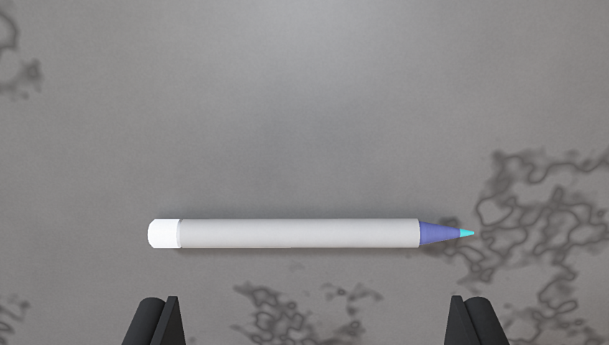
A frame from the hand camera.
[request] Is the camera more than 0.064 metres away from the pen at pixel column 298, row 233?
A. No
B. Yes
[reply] B
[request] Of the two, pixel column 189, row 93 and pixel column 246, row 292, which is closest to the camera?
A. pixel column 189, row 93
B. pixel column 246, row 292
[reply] A
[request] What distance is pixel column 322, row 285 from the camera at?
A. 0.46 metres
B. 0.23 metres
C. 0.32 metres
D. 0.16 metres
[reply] D
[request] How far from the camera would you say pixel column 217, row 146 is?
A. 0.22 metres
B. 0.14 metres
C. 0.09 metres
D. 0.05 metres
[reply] B
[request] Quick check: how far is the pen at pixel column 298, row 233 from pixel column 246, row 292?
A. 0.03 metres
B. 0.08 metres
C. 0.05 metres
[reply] A
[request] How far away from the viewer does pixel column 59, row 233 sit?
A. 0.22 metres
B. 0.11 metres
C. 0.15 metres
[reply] C
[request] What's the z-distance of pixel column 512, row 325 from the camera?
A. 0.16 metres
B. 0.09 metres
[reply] A
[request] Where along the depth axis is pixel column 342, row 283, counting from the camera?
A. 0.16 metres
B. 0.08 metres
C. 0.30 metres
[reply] A
